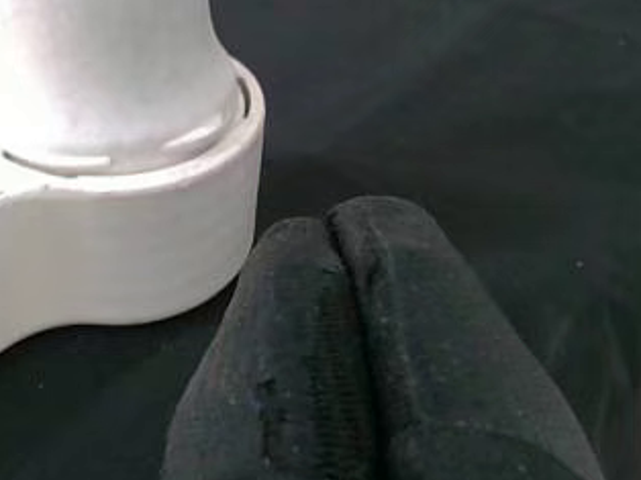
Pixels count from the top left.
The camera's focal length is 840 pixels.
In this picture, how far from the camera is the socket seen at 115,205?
~6.3 in

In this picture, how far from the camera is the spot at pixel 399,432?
~2.5 in

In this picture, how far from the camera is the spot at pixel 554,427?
~2.5 in

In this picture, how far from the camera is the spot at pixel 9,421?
~6.6 in

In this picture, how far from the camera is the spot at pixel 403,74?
~11.3 in

